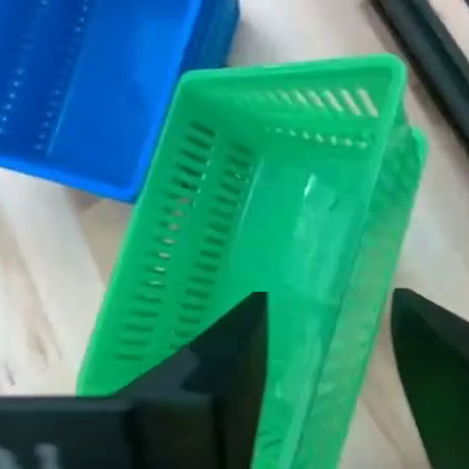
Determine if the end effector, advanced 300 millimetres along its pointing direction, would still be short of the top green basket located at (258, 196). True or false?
False.
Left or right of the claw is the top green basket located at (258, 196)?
Left.
